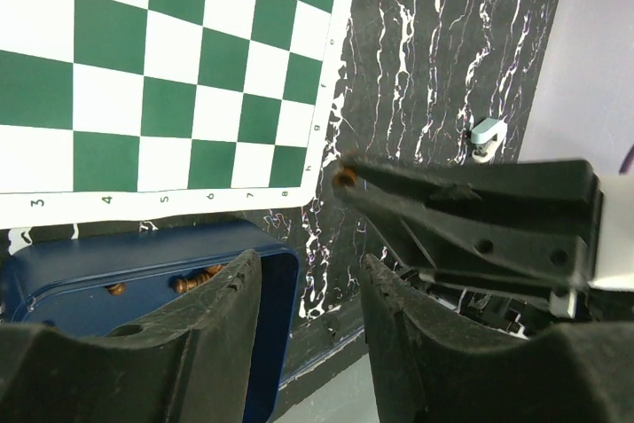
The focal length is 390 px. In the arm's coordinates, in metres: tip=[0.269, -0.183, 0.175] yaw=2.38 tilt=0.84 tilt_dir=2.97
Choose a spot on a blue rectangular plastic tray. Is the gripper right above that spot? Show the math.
Blue rectangular plastic tray: at (57, 276)
Going straight down, the gripper lands at: (148, 163)
Error right in the image ≈ -0.072 m
Error up in the image ≈ -0.035 m
Image right, in the arm's axes = (cos(yaw), sin(yaw)) = (cos(2.38), sin(2.38)) = (-0.724, 0.690)
Image up, in the arm's axes = (-sin(yaw), cos(yaw)) = (-0.690, -0.724)
Move = error right × image right + error up × image up = -0.072 × (-0.724, 0.690) + (-0.035) × (-0.690, -0.724) = (0.076, -0.024) m
New position = tip + move = (0.269, -0.183) + (0.076, -0.024) = (0.345, -0.207) m
Distance to move = √(0.076² + (-0.024)²) = 0.080 m
Lined up (within 0.02 m)? 0.080 ≥ 0.02, so no
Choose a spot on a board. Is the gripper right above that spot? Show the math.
Board: at (137, 105)
Going straight down, the gripper lands at: (148, 163)
Error right in the image ≈ 0.000 m
Error up in the image ≈ 0.037 m
Image right, in the arm's axes = (cos(yaw), sin(yaw)) = (cos(2.38), sin(2.38)) = (-0.724, 0.690)
Image up, in the arm's axes = (-sin(yaw), cos(yaw)) = (-0.690, -0.724)
Move = error right × image right + error up × image up = 0.000 × (-0.724, 0.690) + 0.037 × (-0.690, -0.724) = (-0.026, -0.027) m
New position = tip + move = (0.269, -0.183) + (-0.026, -0.027) = (0.243, -0.210) m
Distance to move = √((-0.026)² + (-0.027)²) = 0.037 m
Lined up (within 0.02 m)? 0.037 ≥ 0.02, so no
